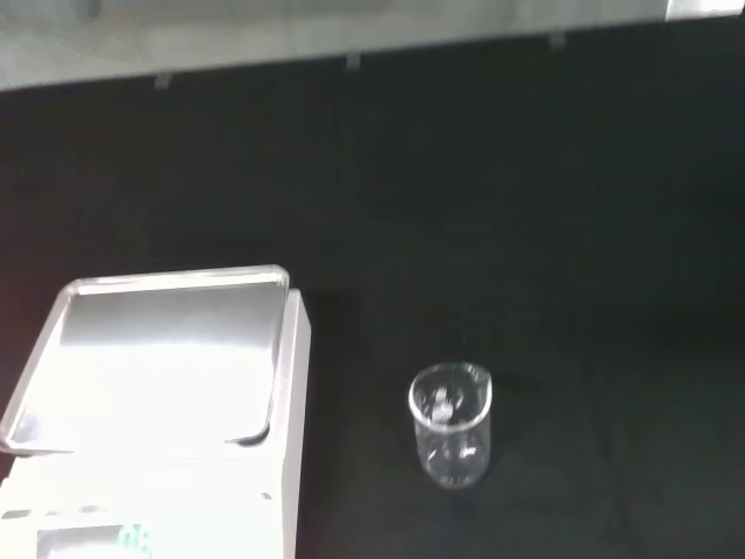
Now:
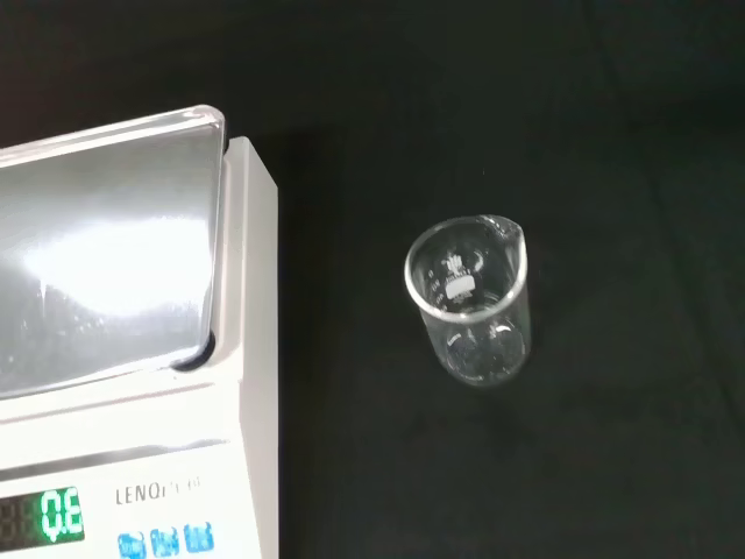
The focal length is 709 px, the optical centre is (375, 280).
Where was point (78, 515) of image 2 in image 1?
[147, 546]
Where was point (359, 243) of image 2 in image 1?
[369, 376]
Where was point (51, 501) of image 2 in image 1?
[128, 533]
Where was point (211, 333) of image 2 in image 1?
[268, 423]
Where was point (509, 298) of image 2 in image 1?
[477, 419]
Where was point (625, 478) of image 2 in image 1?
out of view
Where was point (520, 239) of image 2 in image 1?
[489, 383]
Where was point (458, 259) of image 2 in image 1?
[444, 392]
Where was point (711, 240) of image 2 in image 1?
[618, 403]
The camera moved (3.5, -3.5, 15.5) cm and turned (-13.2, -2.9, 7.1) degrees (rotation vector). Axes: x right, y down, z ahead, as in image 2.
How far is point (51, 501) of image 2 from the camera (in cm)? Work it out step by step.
Same point in image 1: (128, 533)
Lens distortion: small
With the camera's turn undone = (128, 533) rotated by (13.2, 2.9, -7.1) degrees = (201, 382)
Disparity in x = 201 - 51 = 150 px
Pixels from centre = 201 - 375 = -174 px
Depth = (focal length × move right - pixels from centre × move ahead) / disparity = (709 × 3.5 - (-174) × 15.5) / 150 = (2481.5 - (-2697)) / 150 = 5178.5 / 150 = 34.5 cm
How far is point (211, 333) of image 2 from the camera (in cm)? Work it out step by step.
Same point in image 1: (268, 423)
Lens distortion: small
With the camera's turn undone = (268, 423) rotated by (13.2, 2.9, -7.1) degrees = (314, 267)
Disparity in x = 314 - 211 = 103 px
Pixels from centre = 314 - 375 = -61 px
Depth = (focal length × move right - pixels from centre × move ahead) / disparity = (709 × 3.5 - (-61) × 15.5) / 103 = (2481.5 - (-945.5)) / 103 = 3427 / 103 = 33.3 cm
